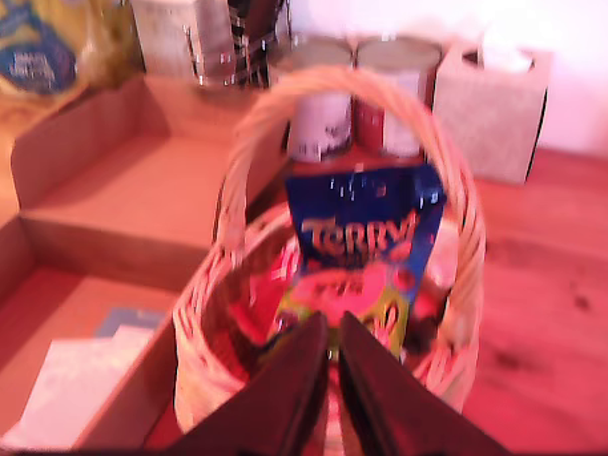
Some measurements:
Estimate how far the basket seen at (x=201, y=375) lies from the tissue box seen at (x=494, y=114) in the physical scene. Tell me briefly.
Answer:
Roughly 17.3 inches.
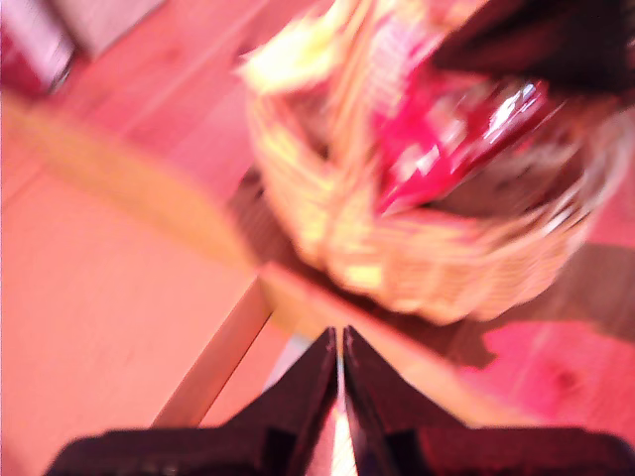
Estimate how far the red bag seen at (x=446, y=139) lies from pixel (x=499, y=62) in the physical scene. Tell me briefly.
Answer:
Roughly 1.5 inches.
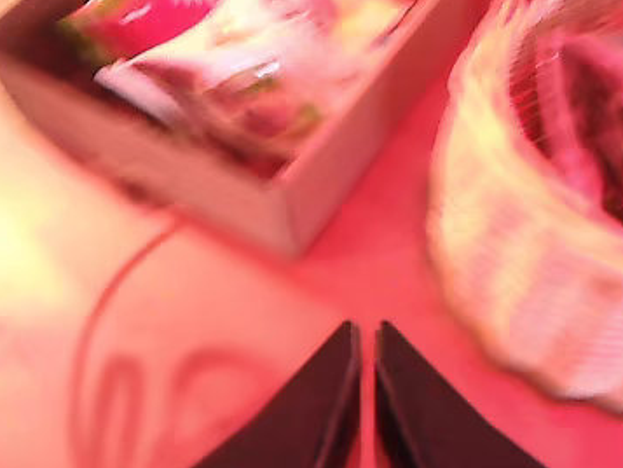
Estimate how far the box seen at (x=292, y=196) lies from pixel (x=156, y=7) in the physical scene. Tell me briefly.
Answer:
Roughly 5.7 inches.
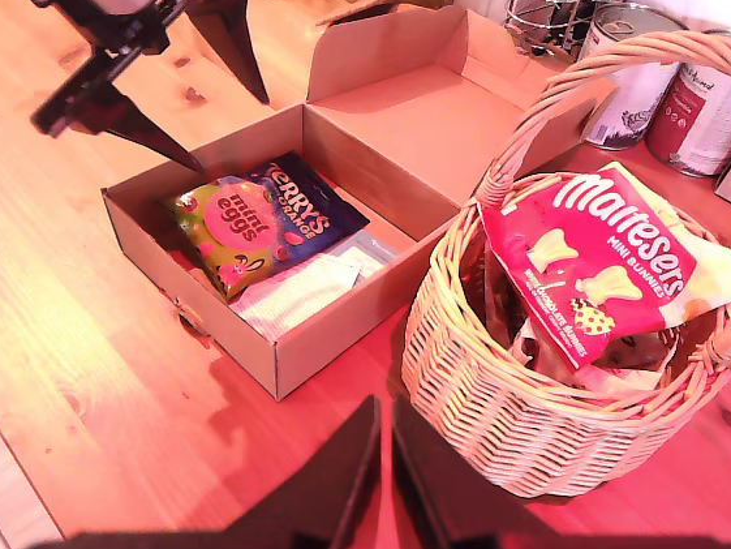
Estimate how far pixel (x=155, y=120) lies from the navy bag seen at (x=257, y=214) in the physical scene. Tell me briefly.
Answer:
Roughly 8.1 inches.
